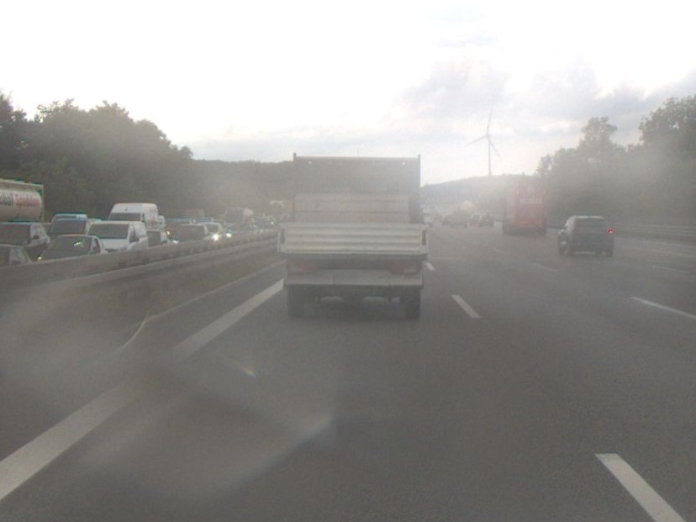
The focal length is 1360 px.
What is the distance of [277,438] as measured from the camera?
9.34m

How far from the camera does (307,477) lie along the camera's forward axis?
7971 mm

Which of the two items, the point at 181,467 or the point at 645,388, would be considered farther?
the point at 645,388

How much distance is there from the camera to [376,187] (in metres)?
20.0

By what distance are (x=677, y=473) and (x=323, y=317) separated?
491 inches

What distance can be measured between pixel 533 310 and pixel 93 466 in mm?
13942

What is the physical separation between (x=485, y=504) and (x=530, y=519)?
0.46 m

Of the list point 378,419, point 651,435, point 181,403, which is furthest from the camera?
point 181,403

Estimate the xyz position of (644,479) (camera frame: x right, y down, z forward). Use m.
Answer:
(1.72, 1.21, 7.87)

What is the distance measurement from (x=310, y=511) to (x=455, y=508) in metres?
0.75

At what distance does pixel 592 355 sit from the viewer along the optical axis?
14719mm

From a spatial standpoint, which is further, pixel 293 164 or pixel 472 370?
pixel 293 164

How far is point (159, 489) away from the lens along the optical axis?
25.0ft

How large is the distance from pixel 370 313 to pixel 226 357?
6.93m

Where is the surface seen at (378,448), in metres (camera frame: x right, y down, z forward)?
(0.20, 1.16, 8.89)

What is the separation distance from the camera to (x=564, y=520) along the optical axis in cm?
680

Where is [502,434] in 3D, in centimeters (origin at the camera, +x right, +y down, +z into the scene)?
(108, 116, 953)

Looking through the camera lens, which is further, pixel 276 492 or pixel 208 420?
pixel 208 420

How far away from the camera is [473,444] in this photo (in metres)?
9.16

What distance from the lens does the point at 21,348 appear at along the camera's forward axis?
14.9m

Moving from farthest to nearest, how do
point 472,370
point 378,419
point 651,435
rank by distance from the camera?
1. point 472,370
2. point 378,419
3. point 651,435

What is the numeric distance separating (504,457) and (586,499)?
136 cm

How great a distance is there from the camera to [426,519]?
6.81 metres
